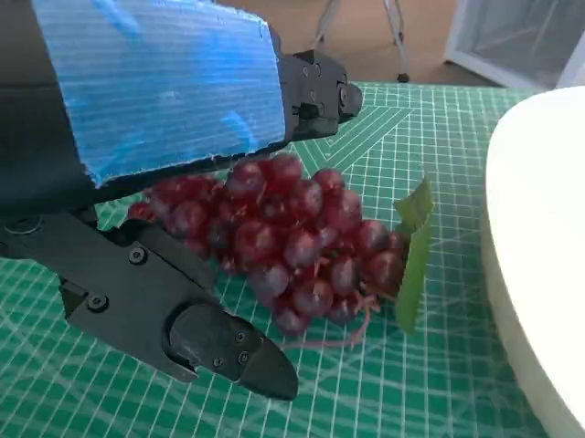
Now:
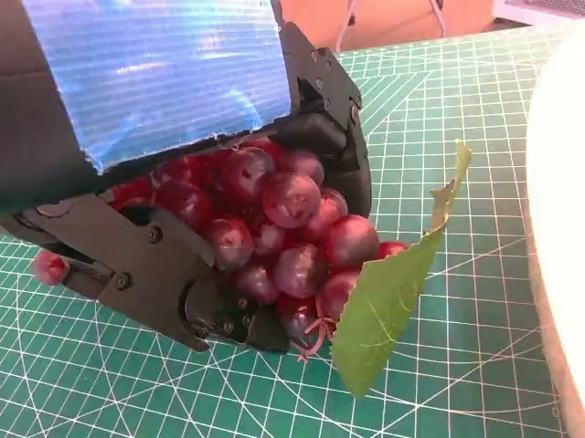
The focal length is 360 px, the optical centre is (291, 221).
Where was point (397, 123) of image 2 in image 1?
[389, 144]
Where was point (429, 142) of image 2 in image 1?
[412, 161]
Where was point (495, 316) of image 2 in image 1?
[454, 274]
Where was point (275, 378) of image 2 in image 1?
hidden
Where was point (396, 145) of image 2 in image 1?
[389, 160]
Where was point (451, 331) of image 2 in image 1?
[427, 282]
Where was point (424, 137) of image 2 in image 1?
[409, 157]
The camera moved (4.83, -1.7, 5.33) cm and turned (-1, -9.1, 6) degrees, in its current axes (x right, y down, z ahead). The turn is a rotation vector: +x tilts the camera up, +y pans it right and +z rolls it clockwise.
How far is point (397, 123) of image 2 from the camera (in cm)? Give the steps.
Match in image 1: (389, 144)
Lens distortion: small
With the camera's turn undone = (389, 144) rotated by (1, 9.1, -6) degrees = (444, 119)
Parallax in x = 444 - 397 = 47 px
Pixels from centre = 444 - 291 = 153 px
Depth = (focal length × move right - pixels from centre × move ahead) / parallax = (360 × 4.83 - 153 × 5.33) / 47 = (1738.8 - 815.49) / 47 = 923.31 / 47 = 19.6 cm
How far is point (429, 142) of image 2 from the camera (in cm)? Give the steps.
Match in image 1: (412, 161)
Lens distortion: small
With the camera's turn undone = (412, 161) rotated by (1, 9.1, -6) degrees = (472, 134)
Parallax in x = 472 - 429 = 43 px
Pixels from centre = 472 - 291 = 181 px
Depth = (focal length × move right - pixels from centre × move ahead) / parallax = (360 × 4.83 - 181 × 5.33) / 43 = (1738.8 - 964.73) / 43 = 774.07 / 43 = 18.0 cm
